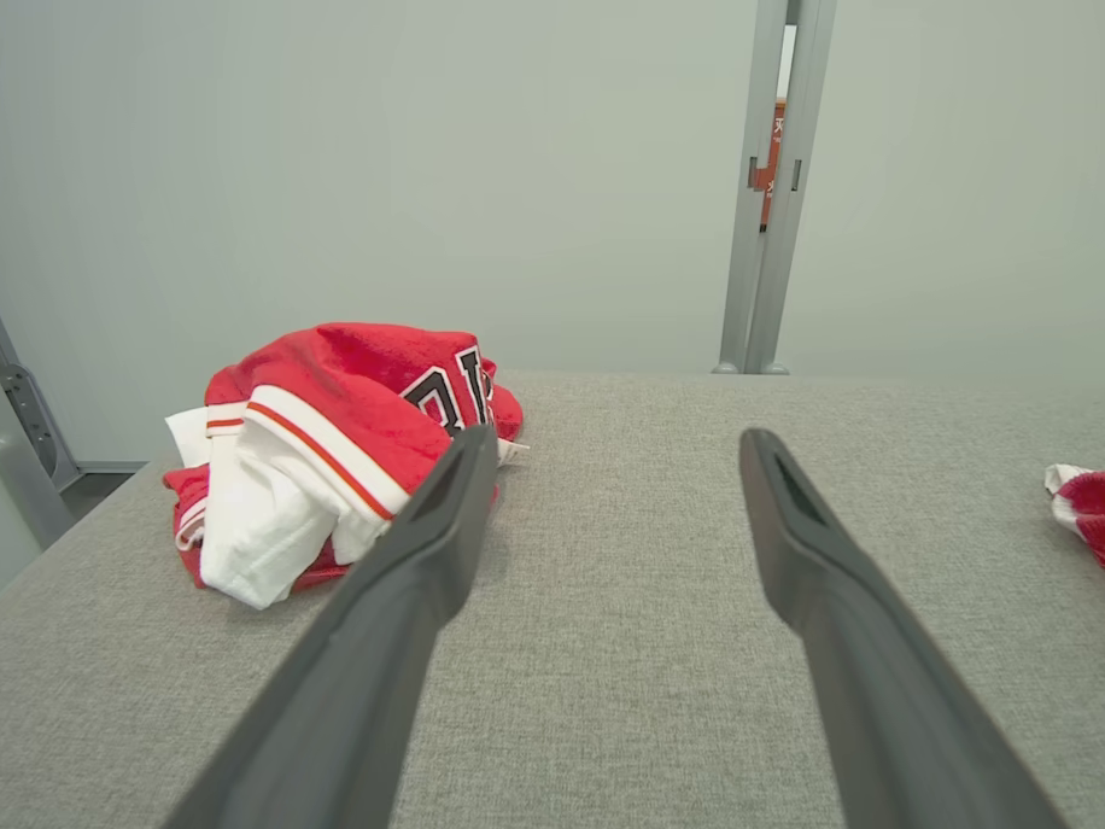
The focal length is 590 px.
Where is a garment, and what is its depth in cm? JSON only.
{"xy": [334, 412], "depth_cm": 24.9}
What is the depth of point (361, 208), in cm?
69.8
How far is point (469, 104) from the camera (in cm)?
64.7
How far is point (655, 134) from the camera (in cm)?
66.5
